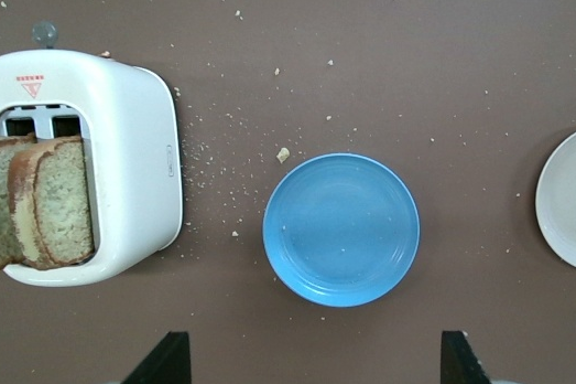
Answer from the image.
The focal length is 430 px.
How wide does the bread slice seen at (50, 212) measure?
[A] 2 cm
[B] 3 cm
[C] 7 cm
C

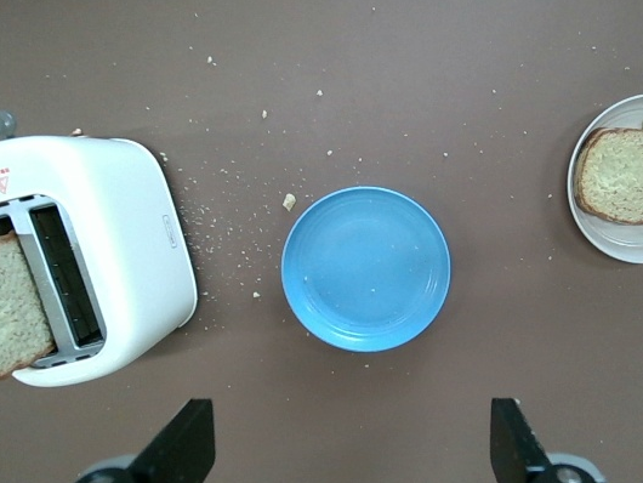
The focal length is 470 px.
How wide does the blue plate seen at (364, 253) measure?
[A] 57 cm
[B] 40 cm
[C] 20 cm
[D] 28 cm
C

